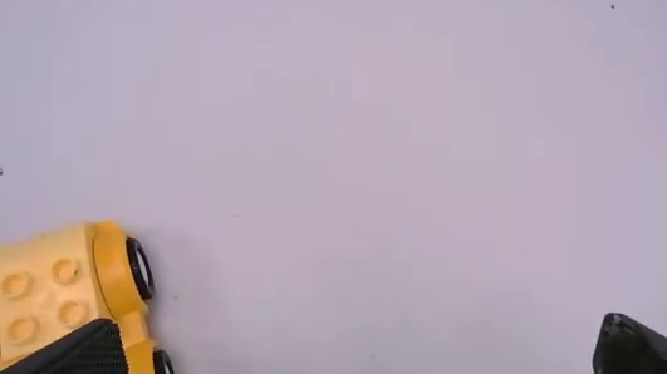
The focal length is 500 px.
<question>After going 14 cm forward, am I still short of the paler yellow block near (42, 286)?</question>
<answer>No</answer>
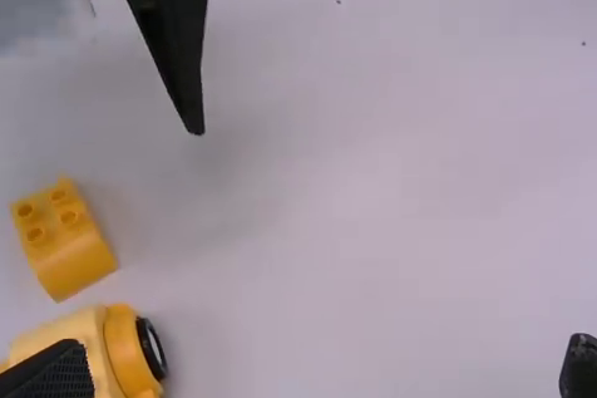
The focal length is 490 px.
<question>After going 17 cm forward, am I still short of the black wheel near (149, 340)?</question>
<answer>No</answer>
